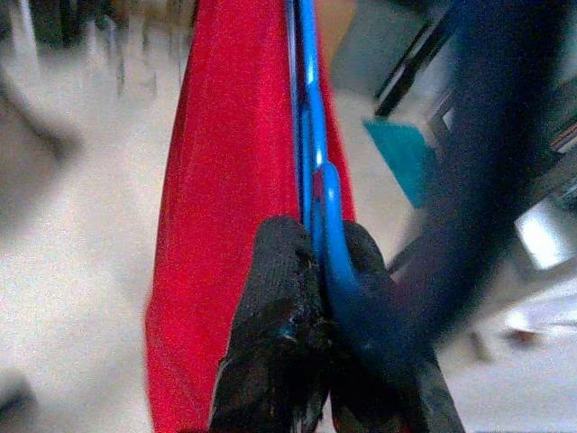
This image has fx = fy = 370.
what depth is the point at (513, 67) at About 61 mm.
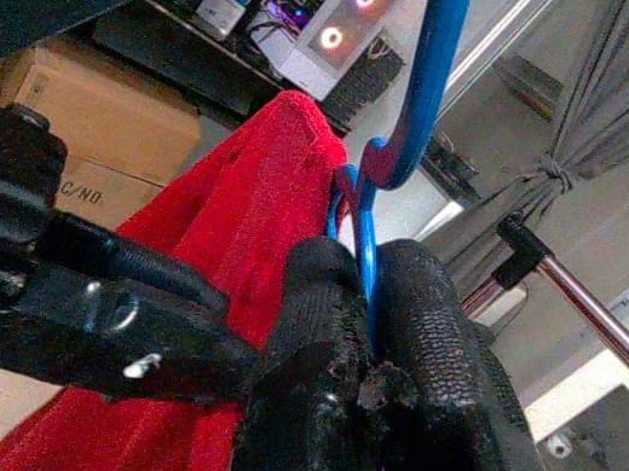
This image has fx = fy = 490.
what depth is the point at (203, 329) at About 123 mm.
